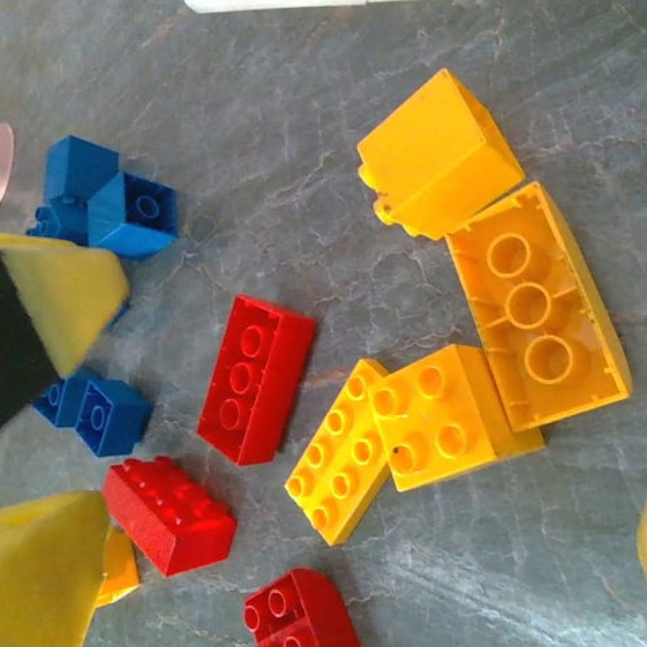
[request] Would nudging the camera leftward bring the red lego at (x=169, y=515) closer to the middle of the view?
[a] no
[b] yes
[reply] b
[request] In pixel coordinates, is x of the square yellow brick at (x=438, y=410) minus x of the red lego at (x=169, y=515) negative or positive?
[a] positive
[b] negative
[reply] a
[request] Should the operator aim the camera further right or left to frame the square yellow brick at (x=438, y=410) in the middle?
[a] right
[b] left
[reply] a
[request] A time-of-flight sensor at the camera times light round trips. Which gives the longer round trip: the red lego at (x=169, y=515) or the square yellow brick at (x=438, y=410)?
[a] the square yellow brick
[b] the red lego
[reply] b
